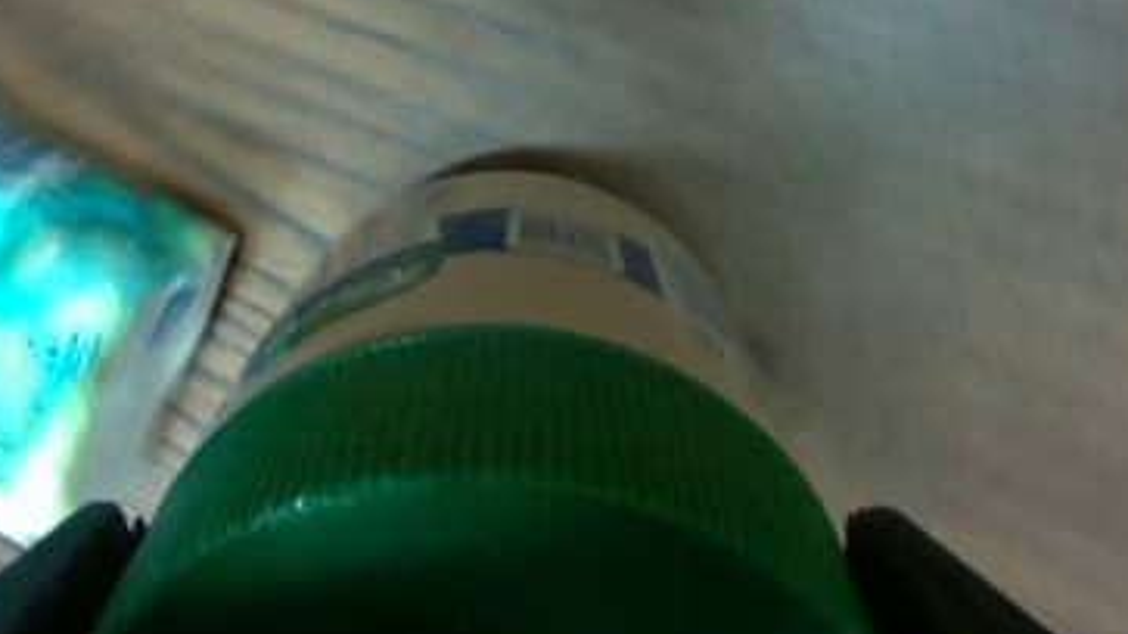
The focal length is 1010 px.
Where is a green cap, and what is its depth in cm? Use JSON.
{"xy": [486, 554], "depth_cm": 6.4}
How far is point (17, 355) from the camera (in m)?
0.139
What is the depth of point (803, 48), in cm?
14.7
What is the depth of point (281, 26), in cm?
15.9
